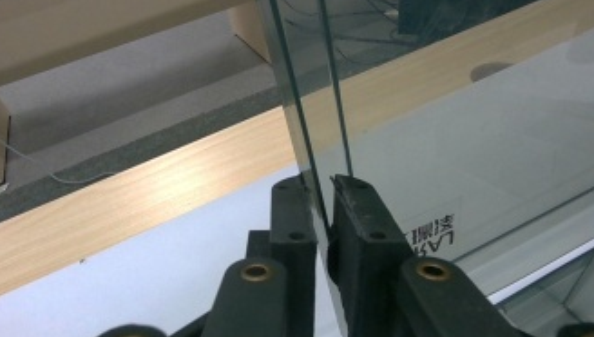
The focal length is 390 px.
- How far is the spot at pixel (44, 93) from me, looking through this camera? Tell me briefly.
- I'd estimate 1.922 m.
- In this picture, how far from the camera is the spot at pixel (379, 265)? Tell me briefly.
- Depth: 0.078 m.
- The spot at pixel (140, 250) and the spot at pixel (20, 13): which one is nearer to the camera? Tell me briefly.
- The spot at pixel (140, 250).
